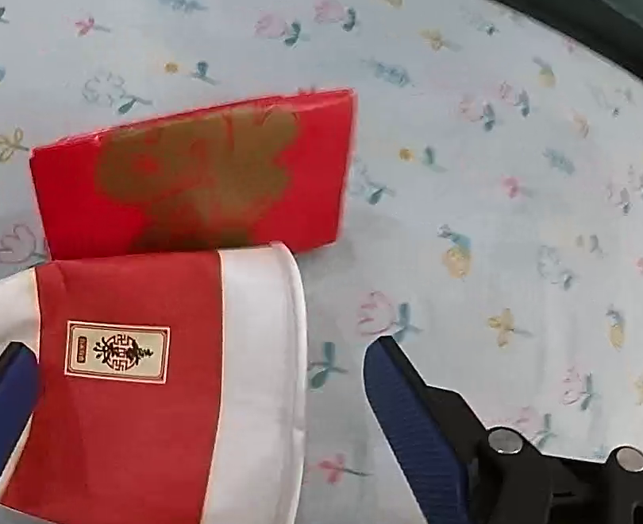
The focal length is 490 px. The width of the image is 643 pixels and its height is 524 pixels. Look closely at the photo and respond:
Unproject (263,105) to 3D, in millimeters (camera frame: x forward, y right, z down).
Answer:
(125, -15, -41)

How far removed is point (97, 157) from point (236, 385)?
0.215ft

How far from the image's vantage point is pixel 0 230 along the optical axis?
0.134 metres

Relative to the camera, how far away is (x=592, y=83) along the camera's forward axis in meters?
0.254

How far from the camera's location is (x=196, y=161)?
0.122 meters

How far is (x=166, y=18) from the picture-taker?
7.02 inches

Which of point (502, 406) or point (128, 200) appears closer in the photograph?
point (128, 200)

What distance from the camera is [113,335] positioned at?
0.109m

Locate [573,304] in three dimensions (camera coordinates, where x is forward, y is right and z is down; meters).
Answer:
(0.195, 0.112, 0.021)

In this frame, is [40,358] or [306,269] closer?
[40,358]

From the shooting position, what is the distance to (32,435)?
0.325ft

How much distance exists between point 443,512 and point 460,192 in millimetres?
138

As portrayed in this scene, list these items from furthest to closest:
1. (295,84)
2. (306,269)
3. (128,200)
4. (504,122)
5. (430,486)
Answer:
1. (504,122)
2. (295,84)
3. (306,269)
4. (128,200)
5. (430,486)

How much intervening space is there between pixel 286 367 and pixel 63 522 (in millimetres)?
68

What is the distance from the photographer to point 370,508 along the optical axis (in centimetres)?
14.6

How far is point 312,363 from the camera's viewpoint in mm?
154

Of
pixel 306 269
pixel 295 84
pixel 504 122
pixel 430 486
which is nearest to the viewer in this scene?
pixel 430 486

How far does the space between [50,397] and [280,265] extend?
6.6cm

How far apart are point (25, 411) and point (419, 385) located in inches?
3.42

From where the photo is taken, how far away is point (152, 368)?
109 mm

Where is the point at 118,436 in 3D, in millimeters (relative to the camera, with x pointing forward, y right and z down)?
(103, -45, 43)

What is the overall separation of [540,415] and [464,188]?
3.78 inches
